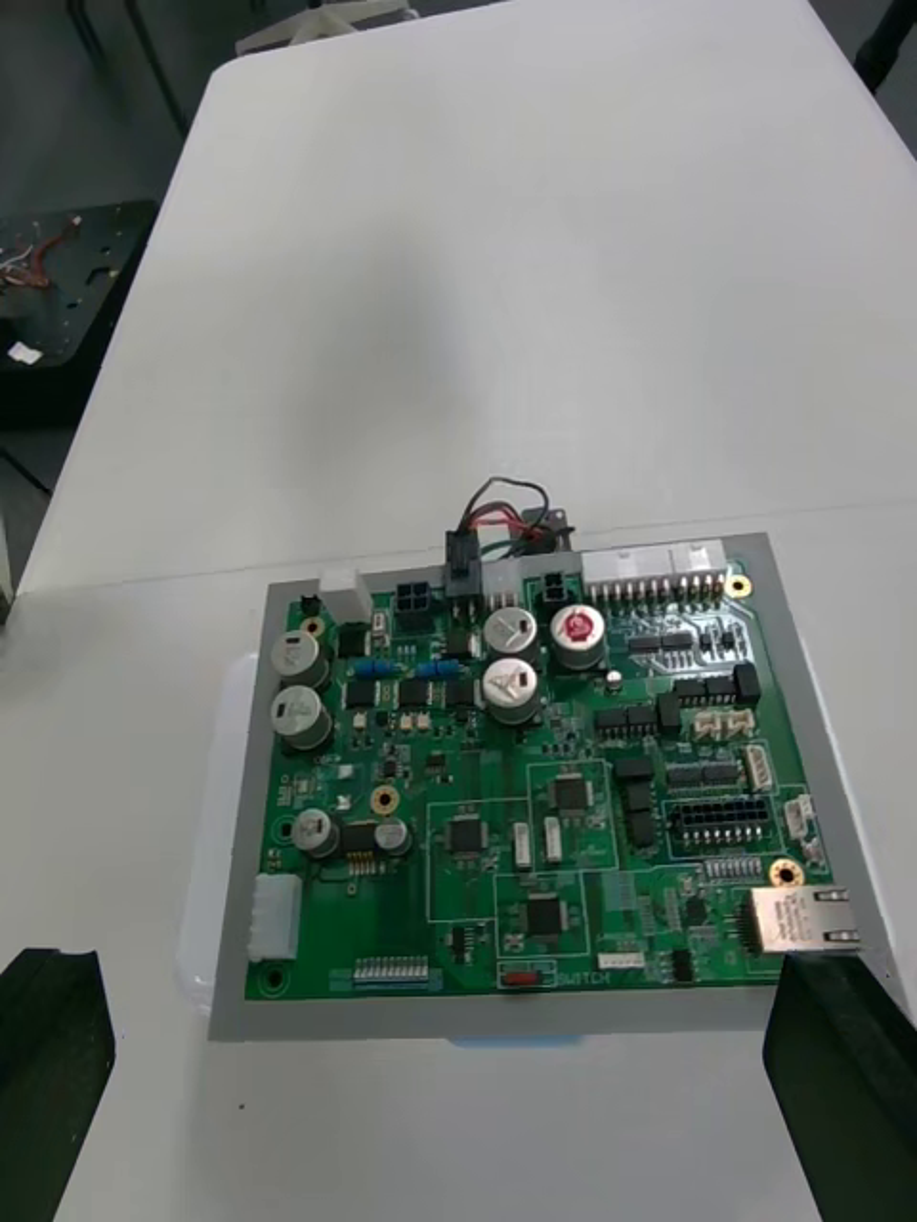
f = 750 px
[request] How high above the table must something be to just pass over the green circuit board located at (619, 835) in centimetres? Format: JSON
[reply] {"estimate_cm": 15.0}
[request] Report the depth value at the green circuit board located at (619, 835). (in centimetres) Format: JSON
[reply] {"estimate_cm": 22.9}
